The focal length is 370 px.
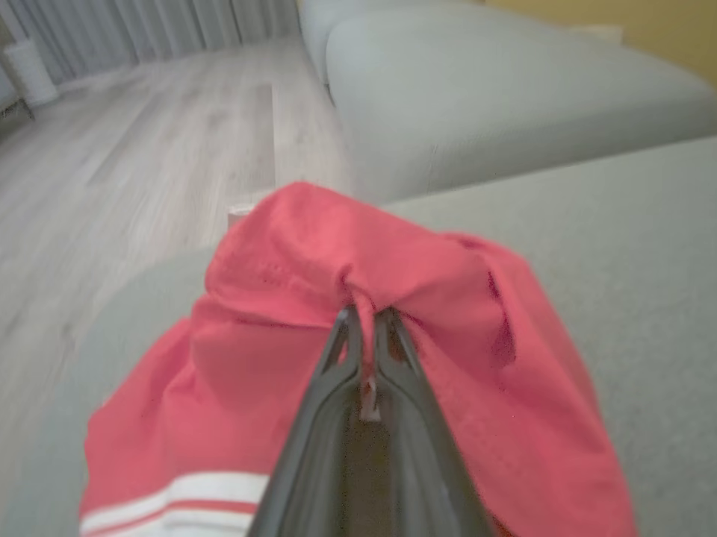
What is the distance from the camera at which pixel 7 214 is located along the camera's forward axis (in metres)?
1.29

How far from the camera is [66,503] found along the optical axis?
19.3 centimetres

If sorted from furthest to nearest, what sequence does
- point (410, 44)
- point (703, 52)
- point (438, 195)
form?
1. point (410, 44)
2. point (703, 52)
3. point (438, 195)

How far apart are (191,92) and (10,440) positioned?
2022 millimetres

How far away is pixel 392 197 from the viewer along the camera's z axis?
65.5cm

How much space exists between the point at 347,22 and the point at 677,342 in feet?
4.44

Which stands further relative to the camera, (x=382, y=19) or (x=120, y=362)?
(x=382, y=19)

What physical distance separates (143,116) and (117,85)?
38.03 inches

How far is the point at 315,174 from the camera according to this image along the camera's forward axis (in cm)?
120.7

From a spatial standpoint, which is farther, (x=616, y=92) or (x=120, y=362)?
(x=616, y=92)

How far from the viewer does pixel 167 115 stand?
1.89 metres

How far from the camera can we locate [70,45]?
2.87 m

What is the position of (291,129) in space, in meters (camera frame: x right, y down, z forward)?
(-0.272, -0.569, 1.521)

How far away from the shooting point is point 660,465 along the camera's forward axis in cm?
15.5

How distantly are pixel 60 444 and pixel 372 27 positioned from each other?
46.33 inches

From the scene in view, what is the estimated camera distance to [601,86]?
0.57 m

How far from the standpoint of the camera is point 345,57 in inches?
41.56

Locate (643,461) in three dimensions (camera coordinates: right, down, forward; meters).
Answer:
(0.132, 0.089, 0.157)

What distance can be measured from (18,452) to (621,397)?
910mm

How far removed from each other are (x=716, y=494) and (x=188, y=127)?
1.96 meters

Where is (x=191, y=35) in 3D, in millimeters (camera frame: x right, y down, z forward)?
(-1342, -1881, 2984)

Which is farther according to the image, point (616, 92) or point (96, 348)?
point (616, 92)

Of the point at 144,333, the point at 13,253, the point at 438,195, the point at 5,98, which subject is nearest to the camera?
the point at 144,333
